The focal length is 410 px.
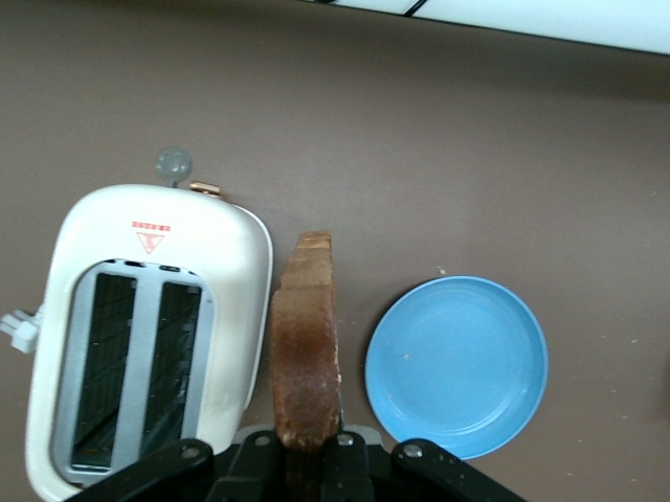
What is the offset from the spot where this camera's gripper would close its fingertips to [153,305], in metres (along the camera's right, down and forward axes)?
(-0.109, -0.030, 0.096)

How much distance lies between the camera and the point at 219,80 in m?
0.41

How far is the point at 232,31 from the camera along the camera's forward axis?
41.0 cm

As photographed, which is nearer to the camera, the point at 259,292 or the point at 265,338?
the point at 259,292

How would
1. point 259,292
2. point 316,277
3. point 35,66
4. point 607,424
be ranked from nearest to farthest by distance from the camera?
1. point 316,277
2. point 259,292
3. point 35,66
4. point 607,424

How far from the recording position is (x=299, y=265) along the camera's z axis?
6.15 inches

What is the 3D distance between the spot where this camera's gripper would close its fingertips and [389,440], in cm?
32.4

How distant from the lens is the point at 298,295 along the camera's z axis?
12.6cm

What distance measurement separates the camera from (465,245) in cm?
44.7

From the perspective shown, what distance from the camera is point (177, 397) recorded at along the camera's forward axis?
0.981 ft

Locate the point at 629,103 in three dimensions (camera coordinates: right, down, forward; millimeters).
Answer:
(333, -175, 461)

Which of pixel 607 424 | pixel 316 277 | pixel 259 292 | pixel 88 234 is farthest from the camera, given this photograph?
pixel 607 424

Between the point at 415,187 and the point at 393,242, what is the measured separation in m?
0.06

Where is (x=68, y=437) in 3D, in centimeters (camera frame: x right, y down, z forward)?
(-17.2, 11.6, 25.6)

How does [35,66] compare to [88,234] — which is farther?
[35,66]

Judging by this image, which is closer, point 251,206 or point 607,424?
point 251,206

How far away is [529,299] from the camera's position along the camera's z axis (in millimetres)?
459

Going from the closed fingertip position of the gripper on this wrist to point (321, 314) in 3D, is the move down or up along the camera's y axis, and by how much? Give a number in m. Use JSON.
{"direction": "up", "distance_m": 0.045}

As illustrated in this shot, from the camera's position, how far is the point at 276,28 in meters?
0.41

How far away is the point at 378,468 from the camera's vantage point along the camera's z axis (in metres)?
0.11

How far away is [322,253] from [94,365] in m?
0.20

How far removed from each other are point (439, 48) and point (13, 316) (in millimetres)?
504

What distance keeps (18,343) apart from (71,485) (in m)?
0.19

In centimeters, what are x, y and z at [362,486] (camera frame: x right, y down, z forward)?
(0.5, 5.2, 9.0)

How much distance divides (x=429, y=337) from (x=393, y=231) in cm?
12.1

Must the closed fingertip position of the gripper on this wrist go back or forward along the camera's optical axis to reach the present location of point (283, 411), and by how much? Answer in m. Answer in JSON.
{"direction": "back", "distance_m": 0.051}

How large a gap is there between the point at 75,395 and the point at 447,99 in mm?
425
